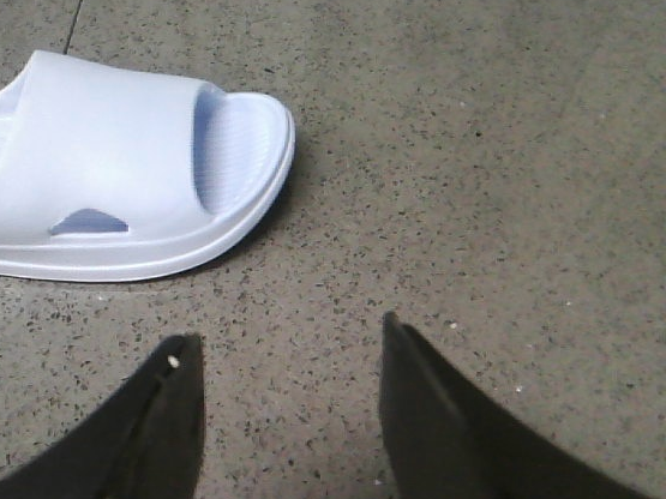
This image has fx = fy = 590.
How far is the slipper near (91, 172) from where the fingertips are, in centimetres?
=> 15.9 centimetres
